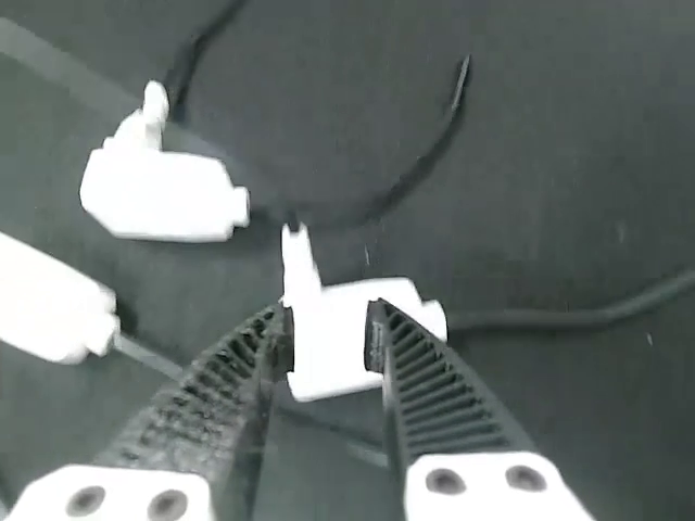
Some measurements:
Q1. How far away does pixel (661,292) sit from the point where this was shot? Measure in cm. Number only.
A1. 18.8

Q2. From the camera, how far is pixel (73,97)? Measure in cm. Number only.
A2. 22.0

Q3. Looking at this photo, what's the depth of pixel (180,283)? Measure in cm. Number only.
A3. 19.4

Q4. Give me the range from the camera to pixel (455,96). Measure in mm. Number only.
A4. 214

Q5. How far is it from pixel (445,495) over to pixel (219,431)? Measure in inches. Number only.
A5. 1.6

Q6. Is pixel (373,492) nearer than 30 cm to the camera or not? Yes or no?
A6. Yes.

